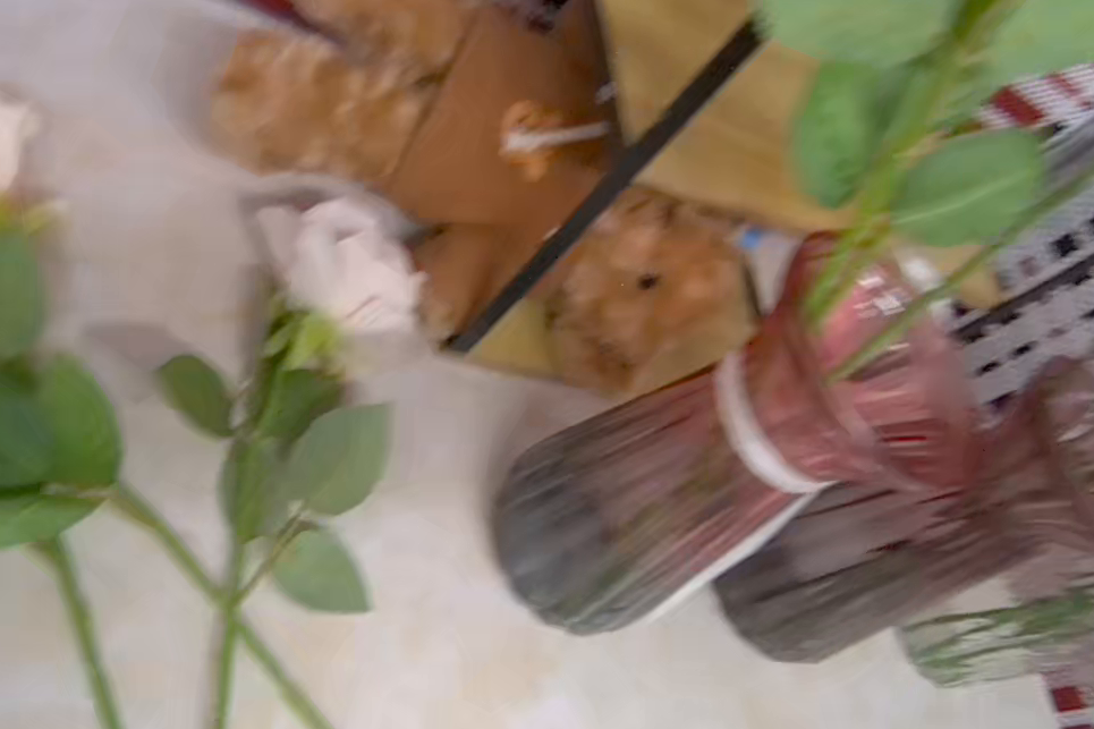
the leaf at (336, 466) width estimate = 0.046 metres
